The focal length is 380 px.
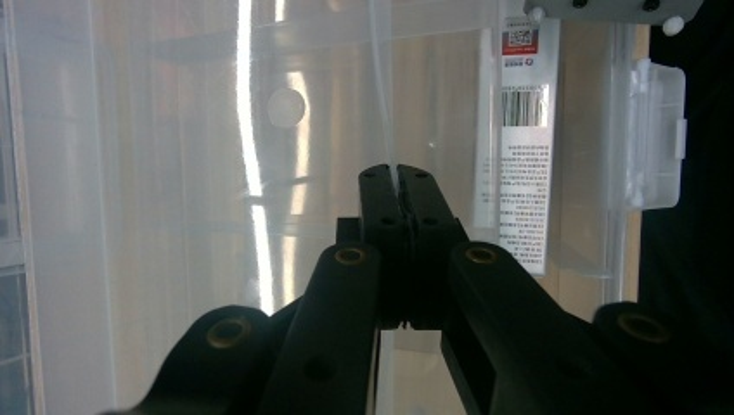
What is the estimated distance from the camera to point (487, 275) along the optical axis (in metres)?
0.071

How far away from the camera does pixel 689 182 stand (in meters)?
0.283

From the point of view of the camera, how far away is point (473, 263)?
0.075 meters

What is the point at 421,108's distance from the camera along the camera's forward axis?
20.5 centimetres

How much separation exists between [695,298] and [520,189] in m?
0.215

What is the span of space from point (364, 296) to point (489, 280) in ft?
0.077

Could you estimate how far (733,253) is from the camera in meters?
0.258

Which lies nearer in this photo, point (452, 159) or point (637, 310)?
point (637, 310)

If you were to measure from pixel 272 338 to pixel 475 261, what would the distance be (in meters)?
0.041

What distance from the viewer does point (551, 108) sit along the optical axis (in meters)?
0.175

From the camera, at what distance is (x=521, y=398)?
0.049 meters

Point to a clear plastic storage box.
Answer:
(173, 215)

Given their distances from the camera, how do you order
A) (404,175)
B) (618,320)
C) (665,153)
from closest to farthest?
(618,320) → (404,175) → (665,153)

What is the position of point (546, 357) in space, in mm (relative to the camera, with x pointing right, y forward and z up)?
(25, 52, -21)

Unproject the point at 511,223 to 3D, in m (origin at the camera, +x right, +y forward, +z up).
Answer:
(0.070, 0.183, -0.008)

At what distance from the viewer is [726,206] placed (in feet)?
0.856

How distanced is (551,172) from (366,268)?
0.137 metres

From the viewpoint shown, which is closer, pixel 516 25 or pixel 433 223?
pixel 433 223
